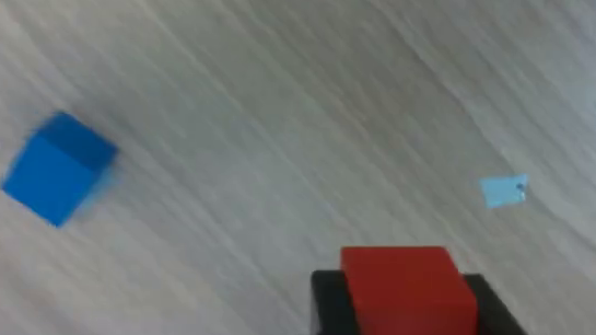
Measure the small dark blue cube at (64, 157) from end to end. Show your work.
True span ≈ 3.4 cm
Opposite edges: (30, 208), (86, 127)
Span in pixels = √((86 - 30)² + (208 - 127)²) = 98 px
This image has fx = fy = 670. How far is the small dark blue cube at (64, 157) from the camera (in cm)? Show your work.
Depth = focal length × true span / span in pixels = 670 × 3.4 / 98 = 23.2 cm
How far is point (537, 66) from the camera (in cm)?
22.3
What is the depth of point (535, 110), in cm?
22.7
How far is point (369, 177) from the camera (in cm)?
23.9
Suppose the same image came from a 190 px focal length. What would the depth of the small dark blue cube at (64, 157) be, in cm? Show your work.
Depth = focal length × true span / span in pixels = 190 × 3.4 / 98 = 6.6 cm
